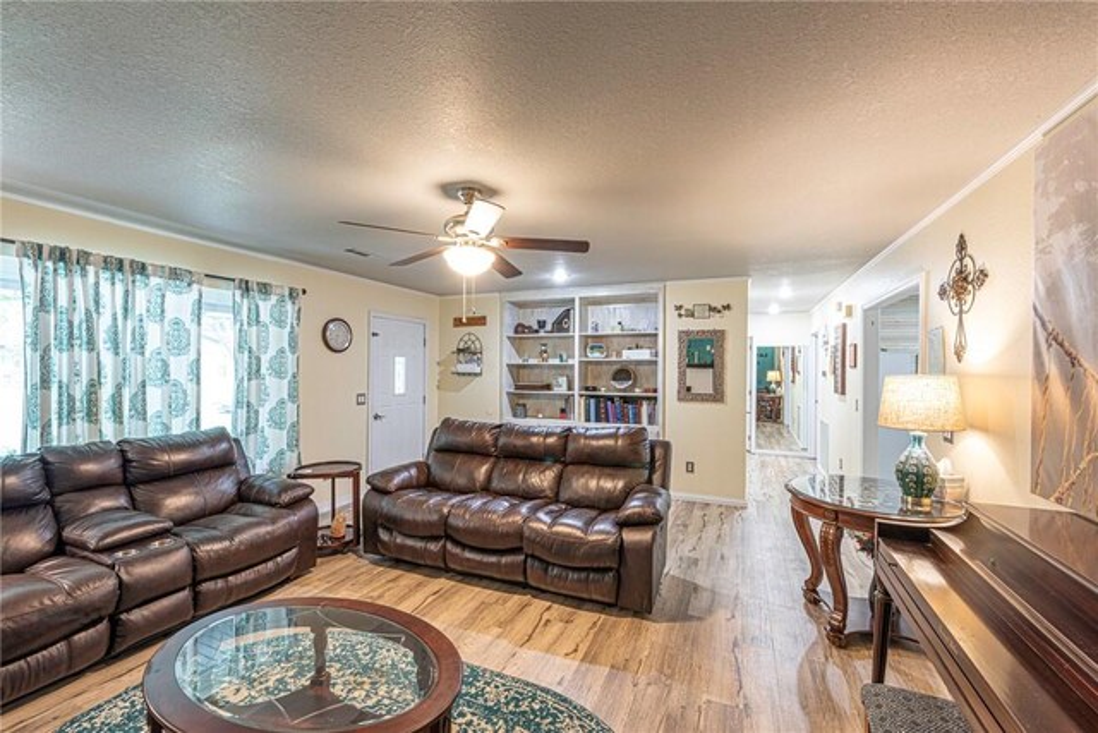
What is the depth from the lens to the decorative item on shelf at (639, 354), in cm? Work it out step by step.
Edge pixels: (621, 354), (654, 354)
Physical size across the view ≈ 38.4 cm
Size in the image = 654 - 621 = 33 px
Focal length ≈ 480 px
Depth = focal length · physical size / size in the image = 480 · 38.4 / 33 = 558.5 cm
